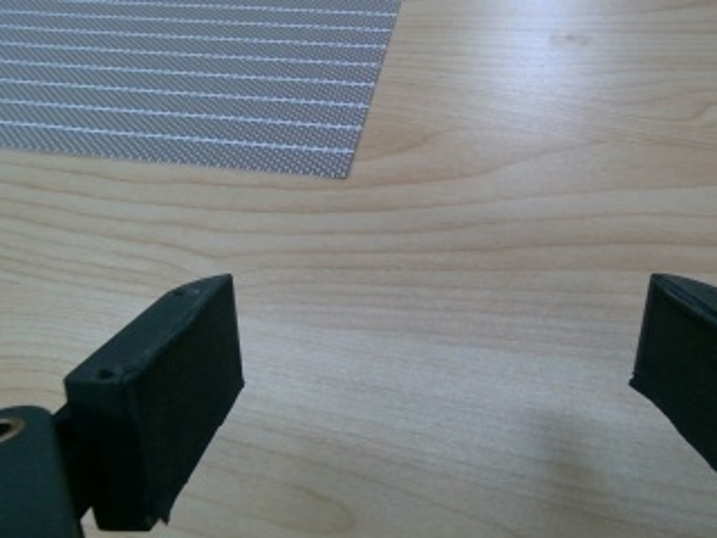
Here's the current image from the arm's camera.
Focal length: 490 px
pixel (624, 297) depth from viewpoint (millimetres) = 135
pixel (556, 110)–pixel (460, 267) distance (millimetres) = 80
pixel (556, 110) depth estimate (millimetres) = 178
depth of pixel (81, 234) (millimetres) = 173
